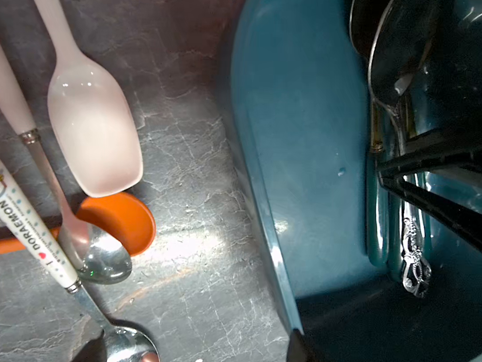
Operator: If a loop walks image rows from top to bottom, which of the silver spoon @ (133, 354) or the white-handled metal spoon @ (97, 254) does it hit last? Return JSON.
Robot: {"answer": "the silver spoon"}
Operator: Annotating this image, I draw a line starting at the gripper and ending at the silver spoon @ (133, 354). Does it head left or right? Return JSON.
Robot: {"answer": "left"}
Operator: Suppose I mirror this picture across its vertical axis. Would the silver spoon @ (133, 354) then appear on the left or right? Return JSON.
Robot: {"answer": "right"}
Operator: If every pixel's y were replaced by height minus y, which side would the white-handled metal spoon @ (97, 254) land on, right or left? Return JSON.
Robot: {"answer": "left"}
